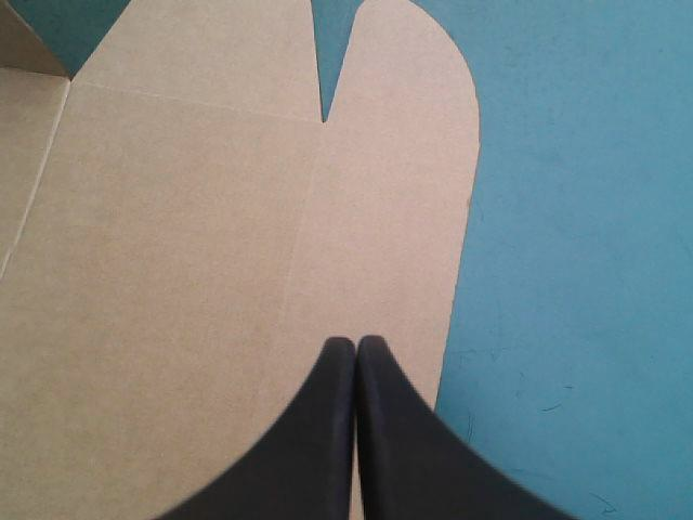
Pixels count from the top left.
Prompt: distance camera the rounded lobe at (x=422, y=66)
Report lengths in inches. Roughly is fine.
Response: About 14 inches.

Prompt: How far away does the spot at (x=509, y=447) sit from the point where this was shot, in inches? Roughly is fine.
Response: Depth: 12 inches.

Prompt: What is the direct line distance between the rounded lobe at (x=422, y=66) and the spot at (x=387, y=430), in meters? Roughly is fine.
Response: Around 0.31 meters, point to point.

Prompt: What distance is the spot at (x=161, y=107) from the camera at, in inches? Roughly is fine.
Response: Looks like 14 inches.

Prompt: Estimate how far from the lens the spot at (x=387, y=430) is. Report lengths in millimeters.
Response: The camera is 81 millimeters from the spot at (x=387, y=430).

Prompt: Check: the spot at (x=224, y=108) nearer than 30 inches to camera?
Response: Yes.

